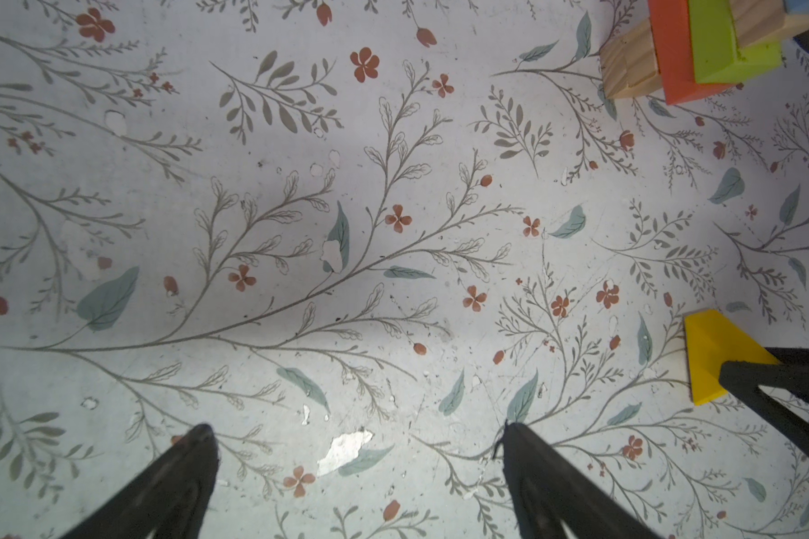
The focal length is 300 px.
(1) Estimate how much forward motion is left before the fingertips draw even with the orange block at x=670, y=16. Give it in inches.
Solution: 5.1
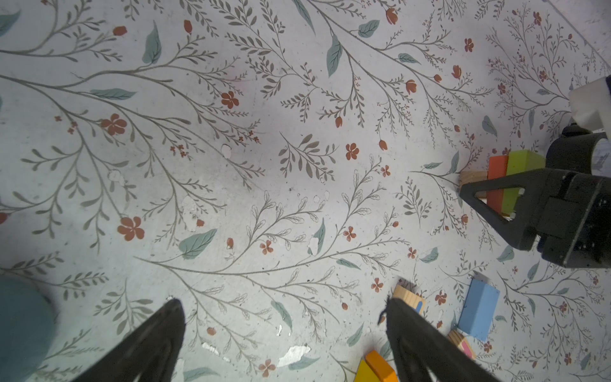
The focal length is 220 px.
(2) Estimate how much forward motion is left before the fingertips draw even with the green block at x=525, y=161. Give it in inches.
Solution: 5.3
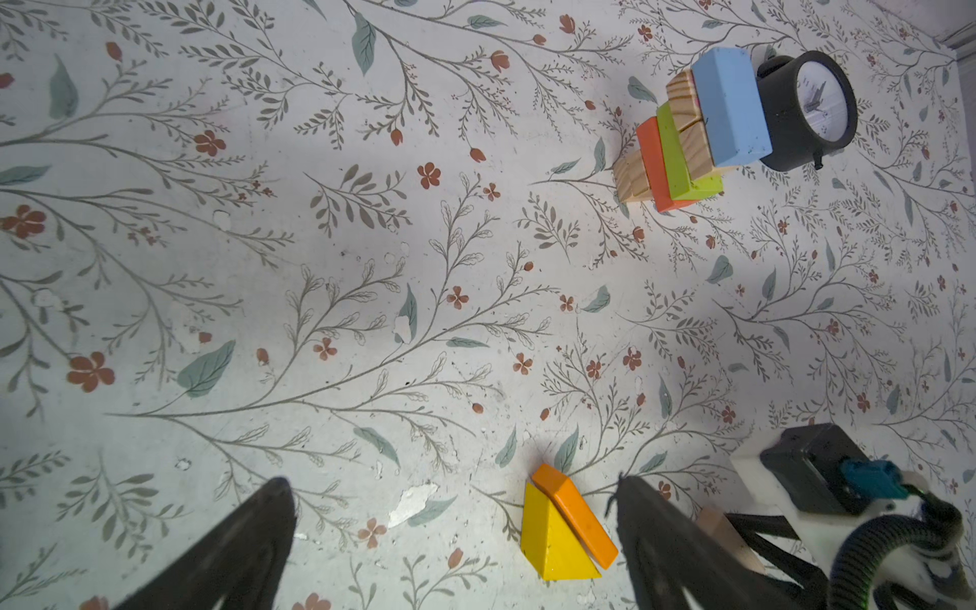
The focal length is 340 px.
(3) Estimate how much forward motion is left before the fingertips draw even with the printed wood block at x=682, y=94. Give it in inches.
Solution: 7.1
